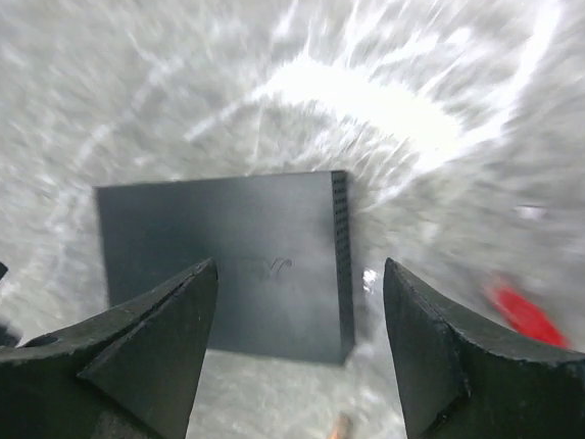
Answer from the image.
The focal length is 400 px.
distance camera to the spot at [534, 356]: 2.4 inches.
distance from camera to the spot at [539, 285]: 7.2 inches.
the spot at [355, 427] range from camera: 9.1 inches.
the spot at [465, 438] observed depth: 2.7 inches.
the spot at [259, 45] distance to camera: 8.9 inches.
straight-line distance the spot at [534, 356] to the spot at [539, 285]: 5.7 inches.
